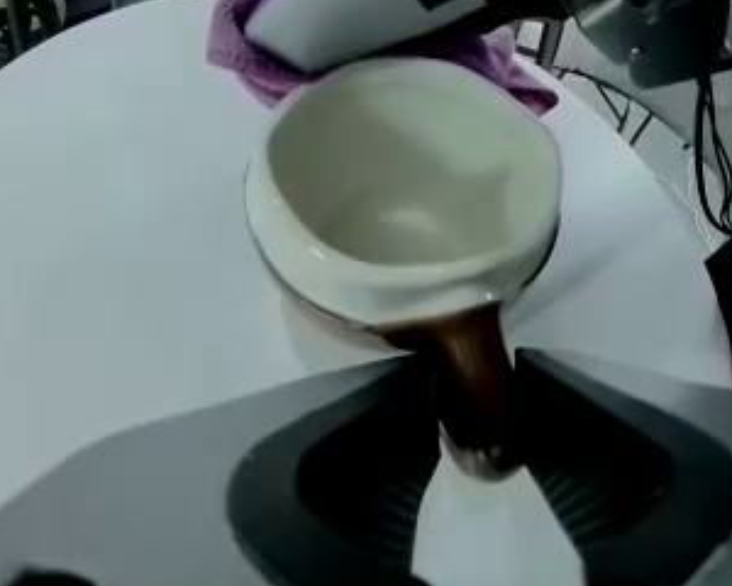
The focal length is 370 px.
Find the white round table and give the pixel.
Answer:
(45, 269)

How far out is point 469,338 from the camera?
0.10 meters

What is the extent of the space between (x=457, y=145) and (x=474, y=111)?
1.2 cm

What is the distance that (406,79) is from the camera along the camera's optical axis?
9.9 centimetres

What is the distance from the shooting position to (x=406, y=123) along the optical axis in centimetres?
10.5

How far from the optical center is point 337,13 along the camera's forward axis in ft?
0.27

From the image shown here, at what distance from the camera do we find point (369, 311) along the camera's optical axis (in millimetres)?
99

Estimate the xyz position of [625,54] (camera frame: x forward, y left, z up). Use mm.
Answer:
(83, -83, 75)

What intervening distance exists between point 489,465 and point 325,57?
0.13 m

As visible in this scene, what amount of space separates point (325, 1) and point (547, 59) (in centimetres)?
68.1

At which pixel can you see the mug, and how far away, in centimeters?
[406, 198], 11.5 centimeters

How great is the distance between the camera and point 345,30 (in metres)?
0.09

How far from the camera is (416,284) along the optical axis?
0.09 meters

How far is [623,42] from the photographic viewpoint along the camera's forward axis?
78mm

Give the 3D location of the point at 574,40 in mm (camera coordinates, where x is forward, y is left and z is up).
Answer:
(511, -386, 472)
